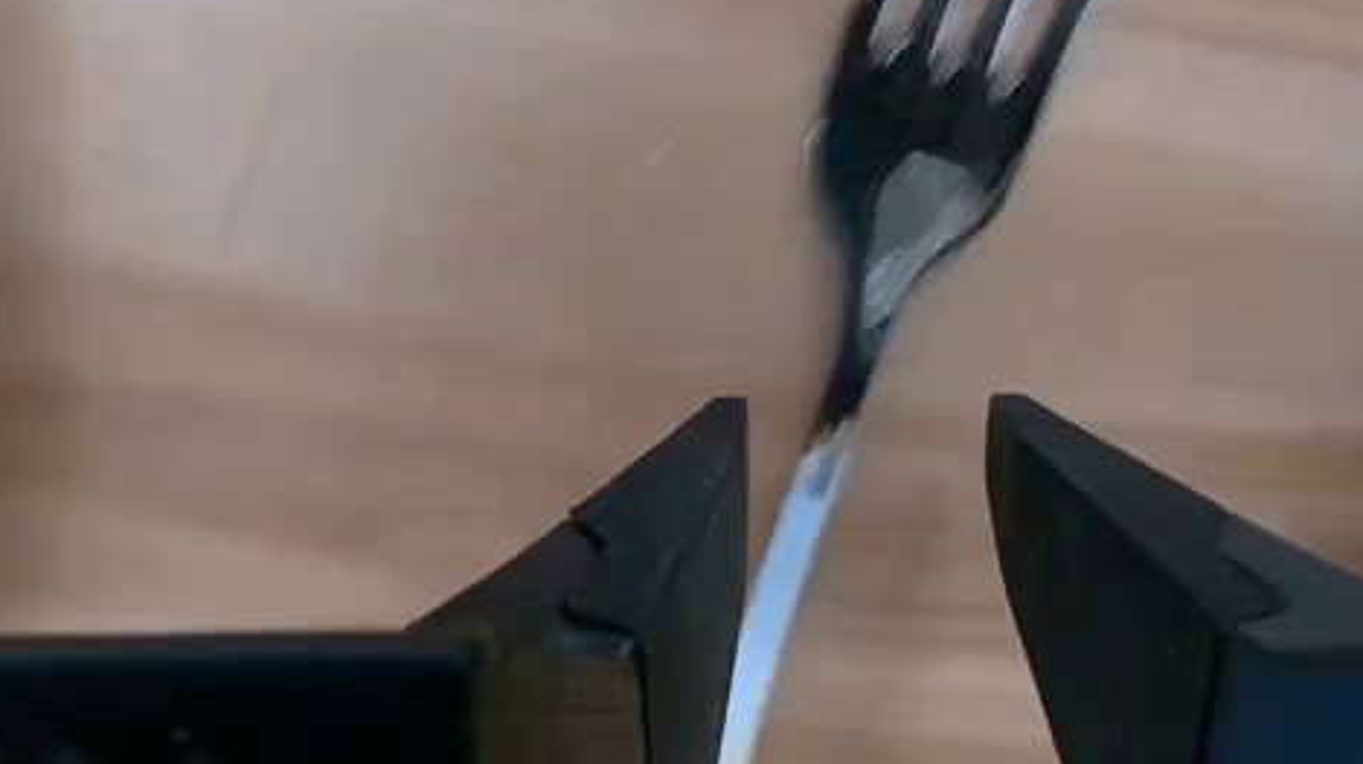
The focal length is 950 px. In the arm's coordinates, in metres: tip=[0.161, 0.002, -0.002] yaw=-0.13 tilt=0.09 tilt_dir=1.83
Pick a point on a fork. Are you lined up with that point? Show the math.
Fork: pixel (931, 111)
Spot straight below the gripper: (871, 367)
Error right in the image ≈ 0.007 m
Error up in the image ≈ 0.035 m
Image right, in the arm's axes = (cos(yaw), sin(yaw)) = (cos(-0.13), sin(-0.13)) = (0.992, -0.130)
Image up, in the arm's axes = (-sin(yaw), cos(yaw)) = (0.130, 0.992)
Move = error right * image right + error up * image up = 0.007 * (0.992, -0.130) + 0.035 * (0.130, 0.992) = (0.011, 0.034) m
Target = tip + move = (0.161, 0.002) + (0.011, 0.034) = (0.172, 0.036) m
Length of the move = sqrt(0.011^2 + 0.034^2) = 0.036 m
Lined up (within 0.02 m)? 0.036 >= 0.02, so no
